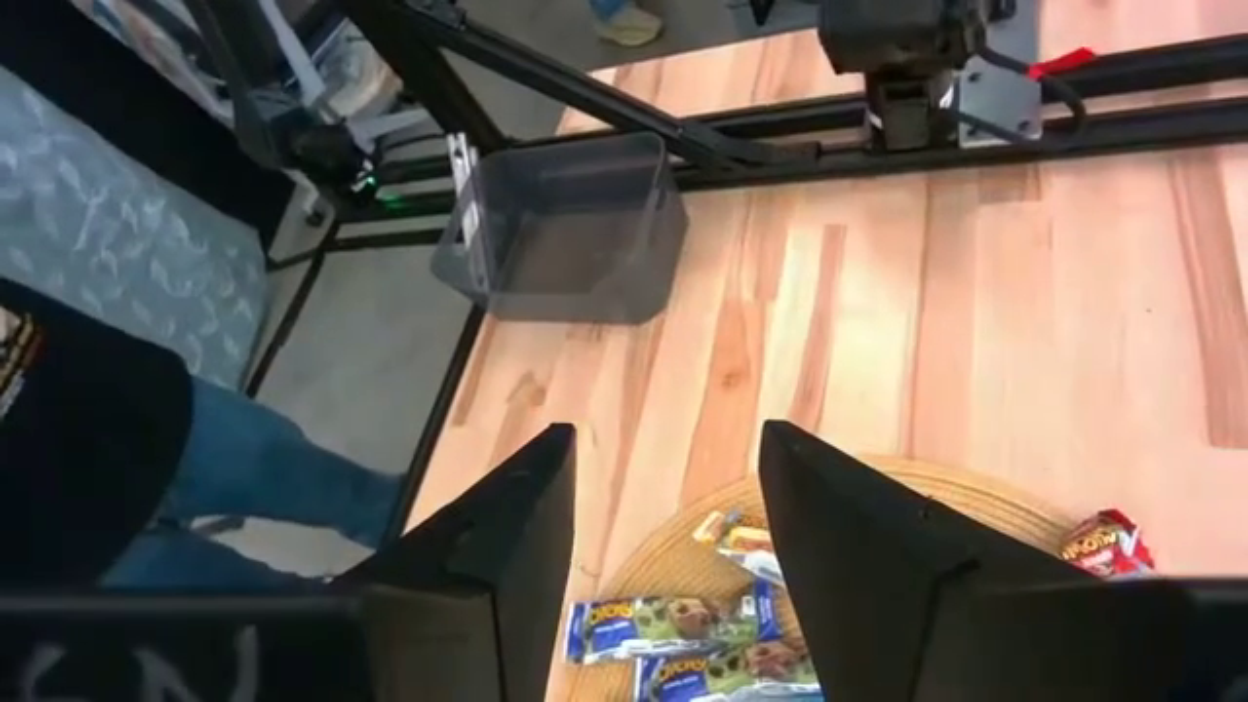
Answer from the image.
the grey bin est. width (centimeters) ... 21.2
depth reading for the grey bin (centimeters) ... 58.0
